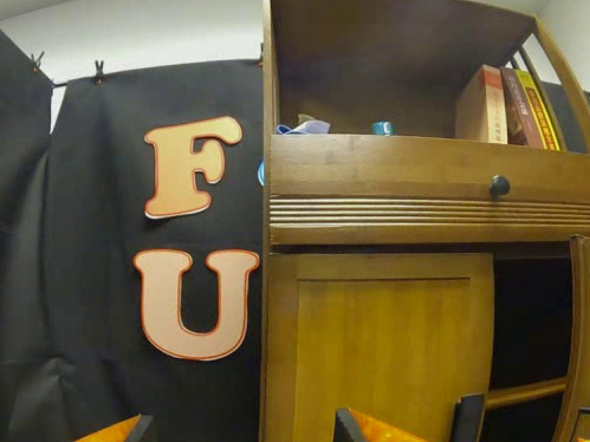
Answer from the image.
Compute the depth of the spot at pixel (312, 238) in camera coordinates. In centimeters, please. 41.6 centimetres
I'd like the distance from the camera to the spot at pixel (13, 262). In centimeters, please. 71.8 centimetres
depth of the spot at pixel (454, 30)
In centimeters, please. 72.0 centimetres
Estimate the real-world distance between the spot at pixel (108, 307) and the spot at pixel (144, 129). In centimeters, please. 59.6 centimetres
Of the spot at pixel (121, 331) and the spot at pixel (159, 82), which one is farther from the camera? The spot at pixel (159, 82)
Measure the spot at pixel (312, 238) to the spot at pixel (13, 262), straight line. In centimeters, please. 75.7 centimetres
